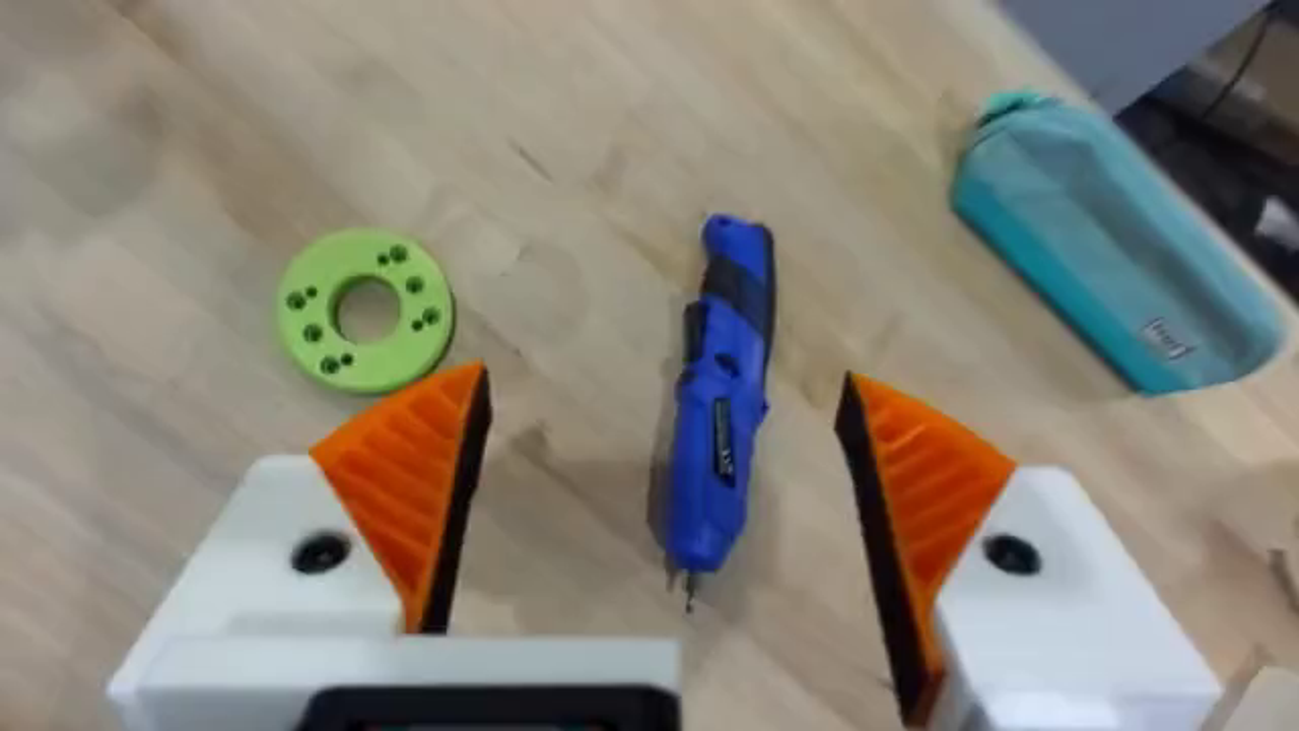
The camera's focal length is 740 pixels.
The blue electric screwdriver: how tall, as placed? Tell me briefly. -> It stands 43 mm high.
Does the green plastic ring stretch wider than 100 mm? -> no
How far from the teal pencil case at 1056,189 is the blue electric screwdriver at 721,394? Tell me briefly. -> Somewhere around 216 mm.
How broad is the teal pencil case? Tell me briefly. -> Looks like 93 mm.
